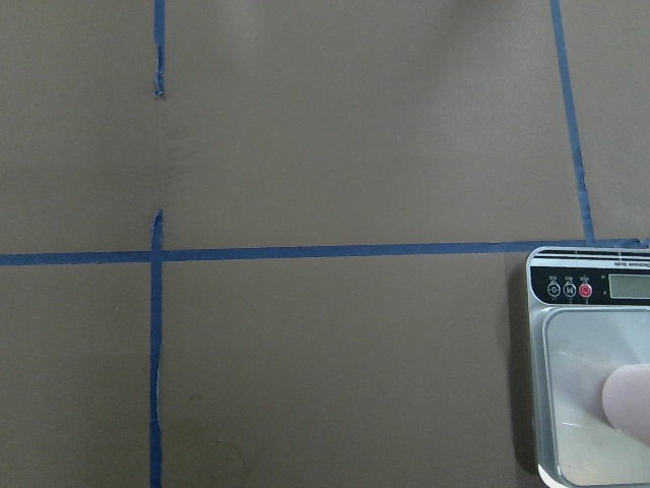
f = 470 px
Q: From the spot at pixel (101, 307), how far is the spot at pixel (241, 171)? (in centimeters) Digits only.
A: 16.8
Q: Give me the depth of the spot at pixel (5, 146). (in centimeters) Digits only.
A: 41.5
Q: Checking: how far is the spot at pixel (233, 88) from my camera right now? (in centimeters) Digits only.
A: 44.1
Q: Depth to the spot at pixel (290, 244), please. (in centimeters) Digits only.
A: 42.3
